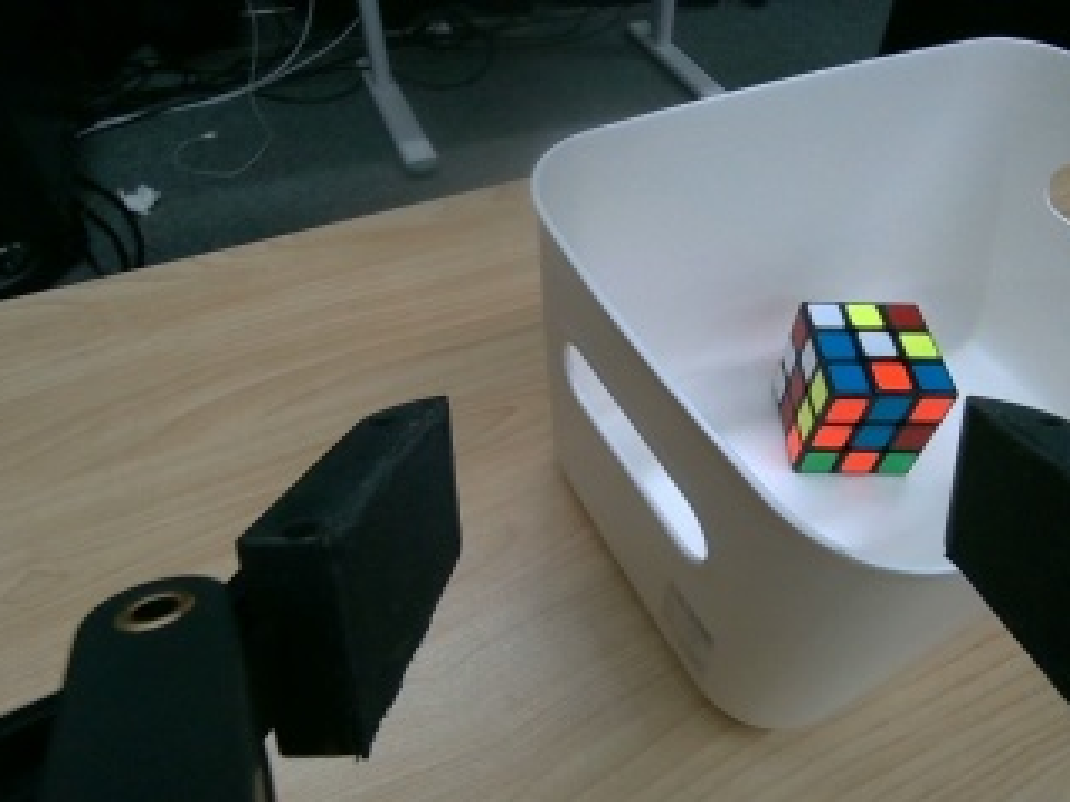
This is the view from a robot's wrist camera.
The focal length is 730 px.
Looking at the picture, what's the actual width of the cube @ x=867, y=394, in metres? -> Approximately 0.080 meters.
